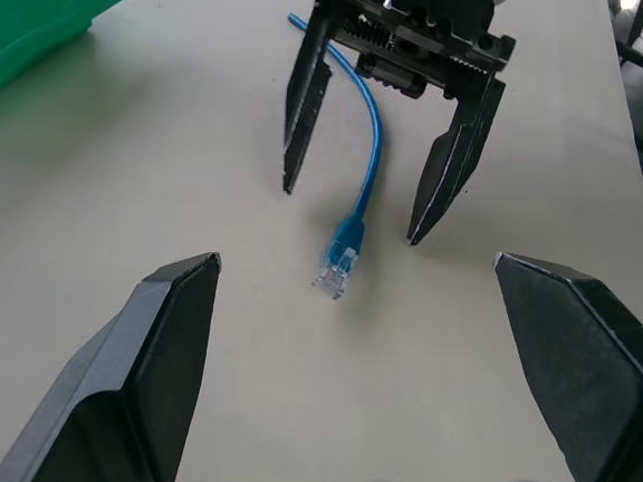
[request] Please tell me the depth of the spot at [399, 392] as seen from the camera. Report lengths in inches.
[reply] 5.7
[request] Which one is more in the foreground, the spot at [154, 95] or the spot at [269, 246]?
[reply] spot at [269, 246]
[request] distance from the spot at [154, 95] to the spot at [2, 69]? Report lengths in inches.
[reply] 2.5
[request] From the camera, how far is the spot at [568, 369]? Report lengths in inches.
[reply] 3.0
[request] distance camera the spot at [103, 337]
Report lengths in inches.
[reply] 2.7
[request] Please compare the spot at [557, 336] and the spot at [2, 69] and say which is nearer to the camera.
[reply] spot at [557, 336]
